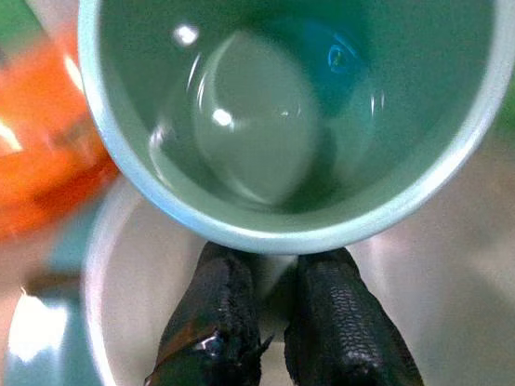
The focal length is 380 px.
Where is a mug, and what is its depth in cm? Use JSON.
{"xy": [297, 120], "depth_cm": 11.6}
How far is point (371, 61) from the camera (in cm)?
10.7
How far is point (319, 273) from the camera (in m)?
0.072
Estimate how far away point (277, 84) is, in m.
0.116
